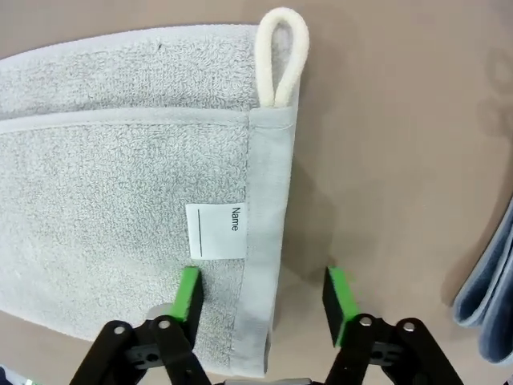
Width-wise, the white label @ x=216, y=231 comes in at 2.7 cm.
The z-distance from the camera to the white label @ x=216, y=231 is 13.4 cm.
